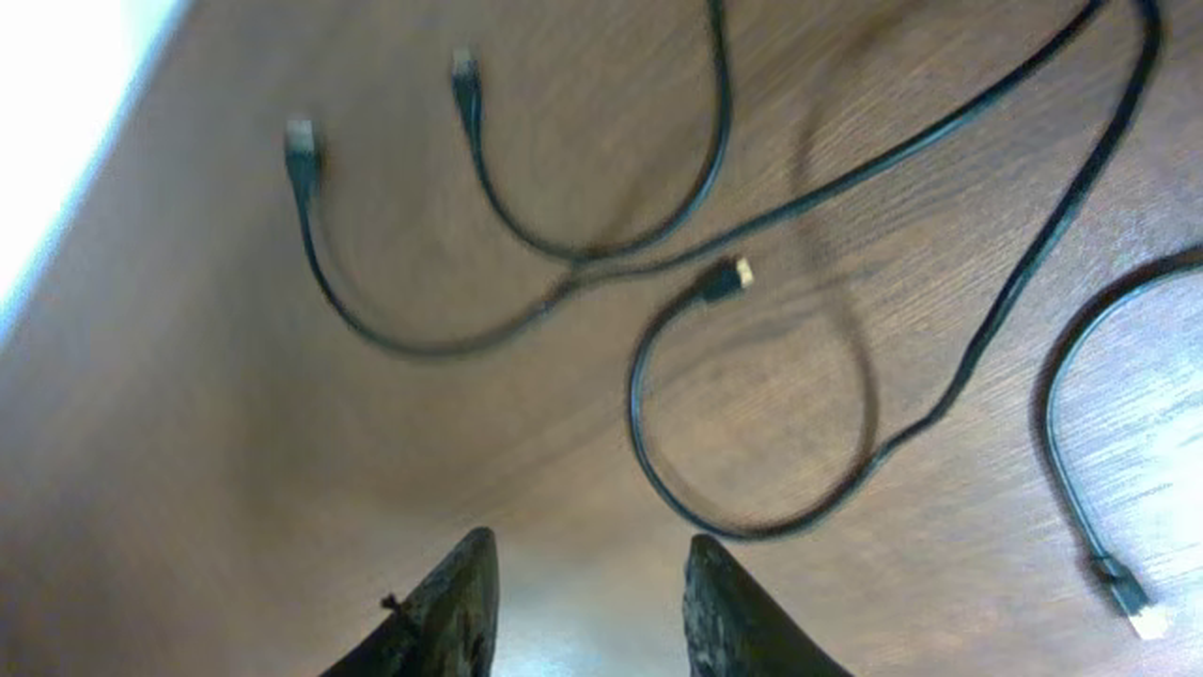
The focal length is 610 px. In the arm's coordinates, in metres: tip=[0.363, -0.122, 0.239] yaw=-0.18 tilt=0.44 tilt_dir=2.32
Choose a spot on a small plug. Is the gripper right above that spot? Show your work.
Small plug: pixel (1141, 612)
Going straight down, the gripper lands at: (763, 329)
Error right in the picture ≈ 0.178 m
Error up in the picture ≈ -0.122 m
Picture right, in the arm's axes = (cos(yaw), sin(yaw)) = (cos(-0.18), sin(-0.18)) = (0.984, -0.179)
Picture up, in the arm's axes = (-sin(yaw), cos(yaw)) = (0.179, 0.984)
Move = error right × picture right + error up × picture up = 0.178 × (0.984, -0.179) + (-0.122) × (0.179, 0.984) = (0.153, -0.152) m
Target = tip + move = (0.363, -0.122) + (0.153, -0.152) = (0.516, -0.274) m
Distance to move = √(0.153² + (-0.152)²) = 0.216 m
Lined up (within 0.02 m)? 0.216 ≥ 0.02, so no
